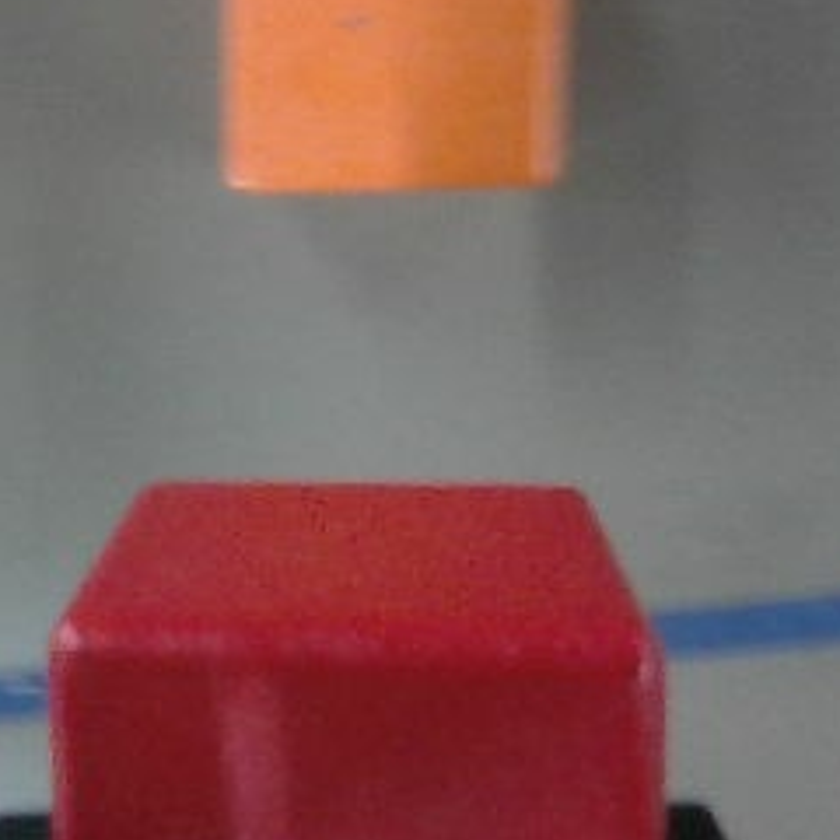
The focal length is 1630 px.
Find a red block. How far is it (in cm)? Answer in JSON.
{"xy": [362, 712], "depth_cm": 13.2}
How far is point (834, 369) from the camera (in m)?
0.293
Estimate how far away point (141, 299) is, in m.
0.302
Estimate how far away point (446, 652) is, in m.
0.131
